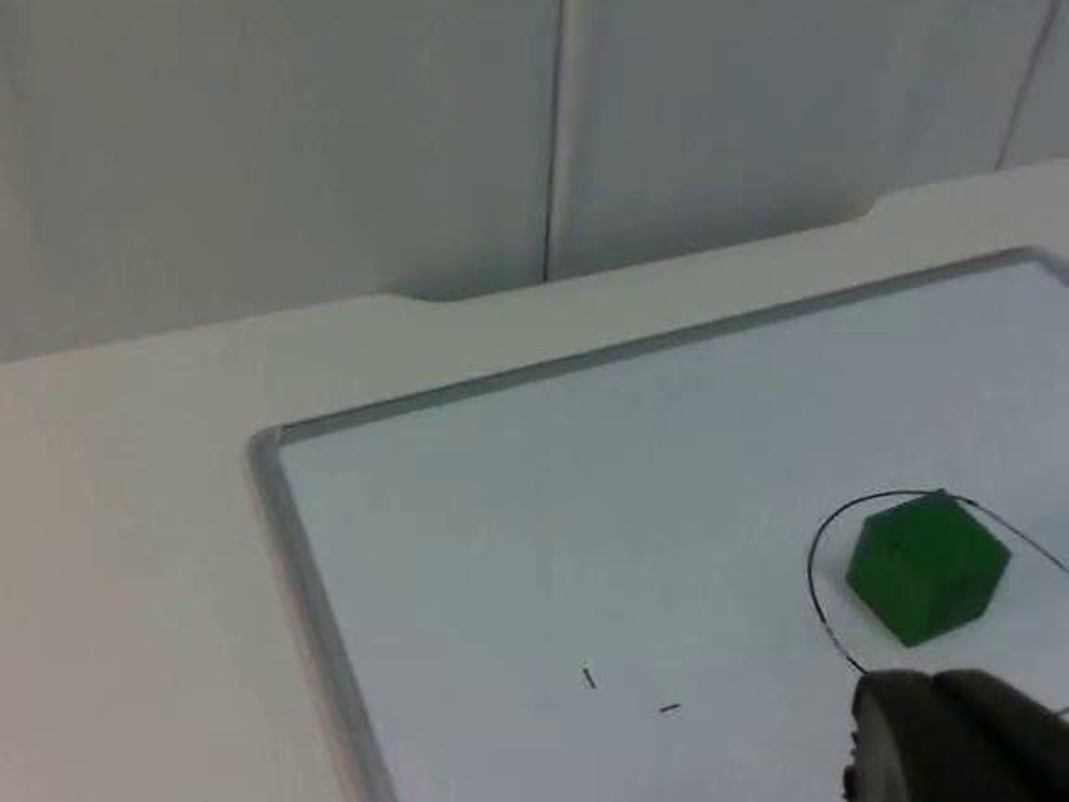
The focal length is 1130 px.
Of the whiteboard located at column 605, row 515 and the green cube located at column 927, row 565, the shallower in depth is the green cube.
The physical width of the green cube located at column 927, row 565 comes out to 0.071 m.
